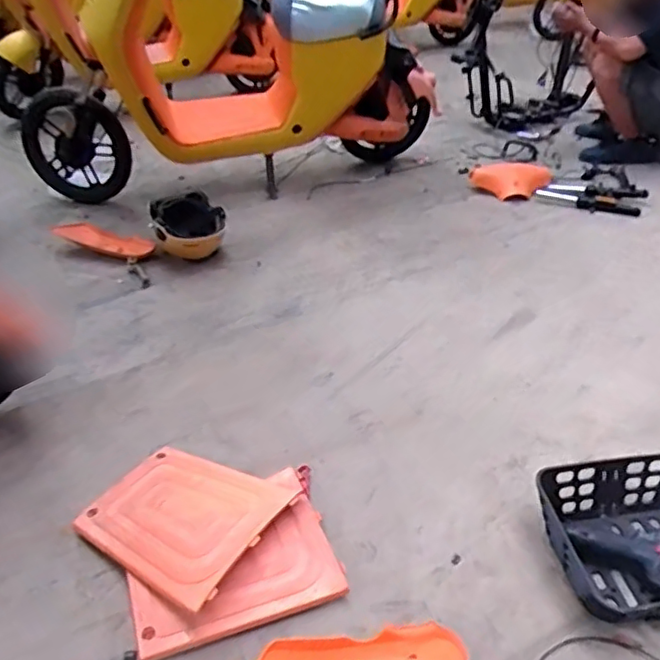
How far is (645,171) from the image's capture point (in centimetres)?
233.1

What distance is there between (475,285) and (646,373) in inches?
20.17

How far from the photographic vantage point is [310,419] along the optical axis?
1306 millimetres

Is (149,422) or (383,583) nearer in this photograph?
(383,583)

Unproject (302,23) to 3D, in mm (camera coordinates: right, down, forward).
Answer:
(-84, -936, 1812)

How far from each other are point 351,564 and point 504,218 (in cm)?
143.4

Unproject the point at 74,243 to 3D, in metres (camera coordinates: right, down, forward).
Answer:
(-0.825, -0.279, 1.916)

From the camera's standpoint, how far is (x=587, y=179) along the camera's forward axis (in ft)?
7.45

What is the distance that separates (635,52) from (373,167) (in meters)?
0.99

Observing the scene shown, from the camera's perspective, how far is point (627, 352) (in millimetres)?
1497

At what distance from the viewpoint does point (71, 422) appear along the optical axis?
1.29 m

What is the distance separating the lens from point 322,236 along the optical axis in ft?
6.38

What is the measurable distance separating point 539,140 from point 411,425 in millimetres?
1852

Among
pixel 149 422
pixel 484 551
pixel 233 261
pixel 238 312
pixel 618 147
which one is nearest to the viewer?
pixel 484 551

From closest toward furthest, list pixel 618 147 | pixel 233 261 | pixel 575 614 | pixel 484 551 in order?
pixel 575 614
pixel 484 551
pixel 233 261
pixel 618 147

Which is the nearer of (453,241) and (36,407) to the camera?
(36,407)

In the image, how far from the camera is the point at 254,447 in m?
1.24

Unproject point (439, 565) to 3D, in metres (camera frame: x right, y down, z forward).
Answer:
(0.192, 0.414, 1.042)

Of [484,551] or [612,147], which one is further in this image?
[612,147]

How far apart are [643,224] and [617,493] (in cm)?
125.4

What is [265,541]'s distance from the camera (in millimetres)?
1022

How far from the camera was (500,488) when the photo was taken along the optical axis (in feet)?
3.80

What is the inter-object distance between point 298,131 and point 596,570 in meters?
1.70
